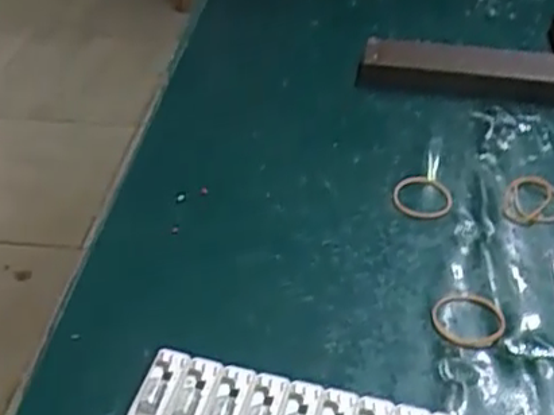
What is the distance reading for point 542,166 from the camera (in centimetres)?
43.5

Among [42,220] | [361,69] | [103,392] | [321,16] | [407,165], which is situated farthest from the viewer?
[42,220]

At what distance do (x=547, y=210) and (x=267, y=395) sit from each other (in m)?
0.182

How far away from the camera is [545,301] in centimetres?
35.9

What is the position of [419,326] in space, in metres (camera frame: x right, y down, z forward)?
(0.064, 0.054, 0.349)

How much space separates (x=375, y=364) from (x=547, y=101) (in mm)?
231

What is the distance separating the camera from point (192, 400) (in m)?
0.320

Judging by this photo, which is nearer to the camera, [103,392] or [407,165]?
[103,392]

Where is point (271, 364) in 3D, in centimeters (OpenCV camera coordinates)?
(-0.2, 6.7, 33.5)

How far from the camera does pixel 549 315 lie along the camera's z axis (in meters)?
0.353

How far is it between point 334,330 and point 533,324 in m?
0.090

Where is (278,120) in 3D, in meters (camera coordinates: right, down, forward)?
(0.001, -0.056, 0.505)

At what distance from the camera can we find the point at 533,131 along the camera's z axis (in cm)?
45.7

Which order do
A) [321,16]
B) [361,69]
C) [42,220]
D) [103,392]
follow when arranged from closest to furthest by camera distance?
[103,392] → [361,69] → [321,16] → [42,220]

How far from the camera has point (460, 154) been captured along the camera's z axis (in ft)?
1.422

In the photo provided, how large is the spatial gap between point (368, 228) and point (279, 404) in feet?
0.376

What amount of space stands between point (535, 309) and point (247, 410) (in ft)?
0.462

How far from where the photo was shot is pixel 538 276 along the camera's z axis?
0.370 meters

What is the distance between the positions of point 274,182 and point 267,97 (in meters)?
0.100

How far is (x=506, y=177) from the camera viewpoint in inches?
16.72

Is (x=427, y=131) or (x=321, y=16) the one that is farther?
(x=321, y=16)

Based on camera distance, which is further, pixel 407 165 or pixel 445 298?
pixel 407 165

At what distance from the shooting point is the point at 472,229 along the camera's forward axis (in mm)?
395
